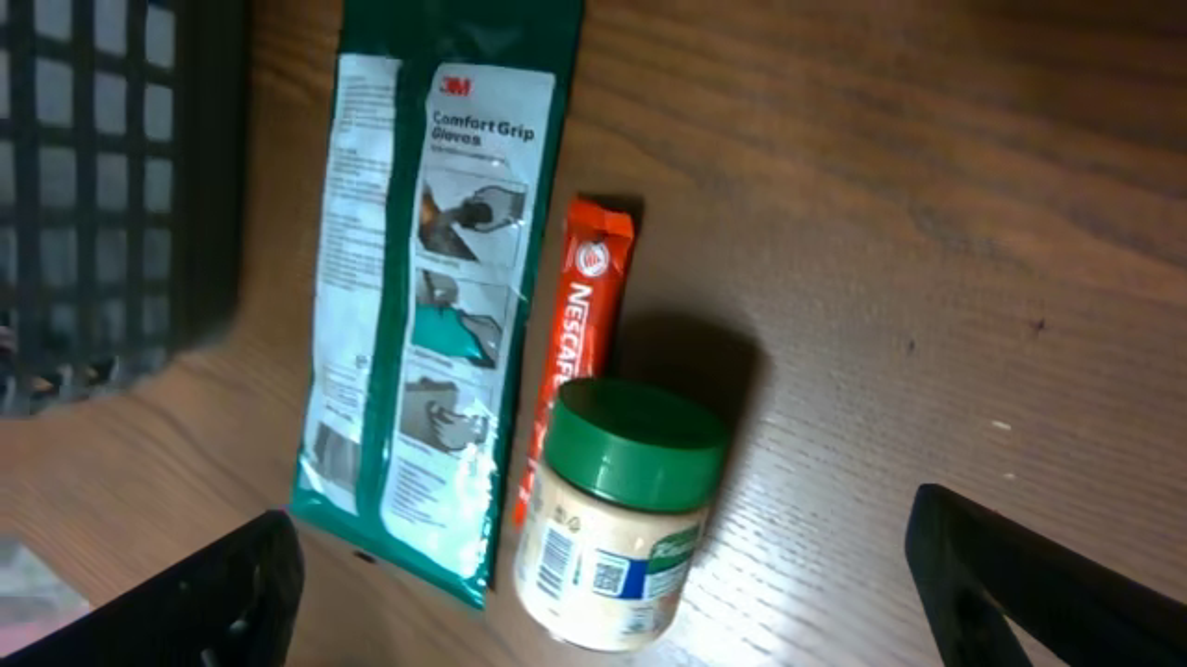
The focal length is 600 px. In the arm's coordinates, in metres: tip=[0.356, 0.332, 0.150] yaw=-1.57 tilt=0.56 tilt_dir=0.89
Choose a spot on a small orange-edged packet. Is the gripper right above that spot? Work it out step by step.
Small orange-edged packet: at (599, 228)
Where the gripper would land: (767, 389)
Error right in the picture ≈ -0.068 m
Error up in the picture ≈ 0.064 m
Picture right, in the arm's axes = (cos(yaw), sin(yaw)) = (cos(-1.57), sin(-1.57)) = (0.001, -1.000)
Picture up, in the arm's axes = (-sin(yaw), cos(yaw)) = (1.000, 0.001)
Move = error right × picture right + error up × picture up = -0.068 × (0.001, -1.000) + 0.064 × (1.000, 0.001) = (0.064, 0.068) m
Goal = tip + move = (0.356, 0.332) + (0.064, 0.068) = (0.420, 0.400) m
Distance to move = √(0.064² + 0.068²) = 0.093 m
Lined up (within 0.02 m)? 0.093 ≥ 0.02, so no
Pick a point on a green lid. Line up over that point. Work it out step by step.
Green lid: at (637, 443)
Where the gripper would land: (767, 389)
Error right in the picture ≈ -0.030 m
Error up in the picture ≈ -0.010 m
Picture right, in the arm's axes = (cos(yaw), sin(yaw)) = (cos(-1.57), sin(-1.57)) = (0.001, -1.000)
Picture up, in the arm's axes = (-sin(yaw), cos(yaw)) = (1.000, 0.001)
Move = error right × picture right + error up × picture up = -0.030 × (0.001, -1.000) + (-0.010) × (1.000, 0.001) = (-0.010, 0.030) m
Goal = tip + move = (0.356, 0.332) + (-0.010, 0.030) = (0.346, 0.362) m
Distance to move = √((-0.010)² + 0.030²) = 0.032 m
Lined up already (within 0.02 m)? 0.032 ≥ 0.02, so no
